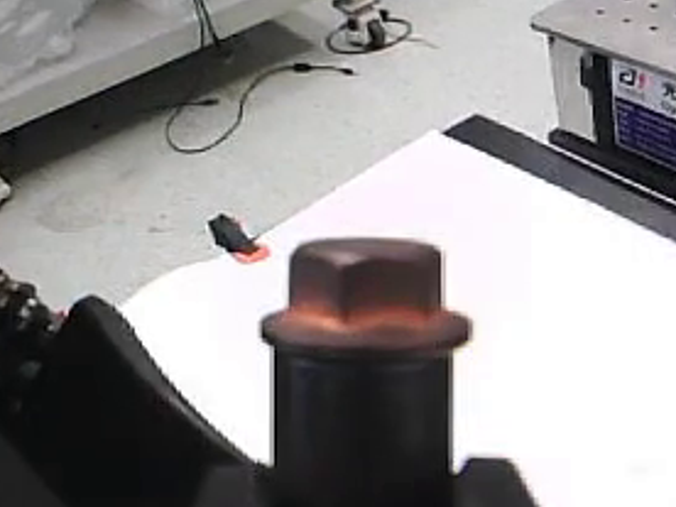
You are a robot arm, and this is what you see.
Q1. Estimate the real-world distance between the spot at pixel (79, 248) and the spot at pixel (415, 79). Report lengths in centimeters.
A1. I get 75.0 centimeters.

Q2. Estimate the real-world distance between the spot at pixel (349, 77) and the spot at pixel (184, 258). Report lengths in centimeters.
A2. I get 62.5 centimeters.

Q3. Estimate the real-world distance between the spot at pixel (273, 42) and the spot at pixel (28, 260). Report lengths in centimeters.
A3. I get 83.5 centimeters.

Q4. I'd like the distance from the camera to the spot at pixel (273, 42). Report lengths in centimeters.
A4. Somewhere near 271.9 centimeters.

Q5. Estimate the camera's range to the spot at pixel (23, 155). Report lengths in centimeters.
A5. 254.0 centimeters or so.

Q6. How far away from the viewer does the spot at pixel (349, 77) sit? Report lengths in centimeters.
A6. The camera is 248.4 centimeters from the spot at pixel (349, 77).

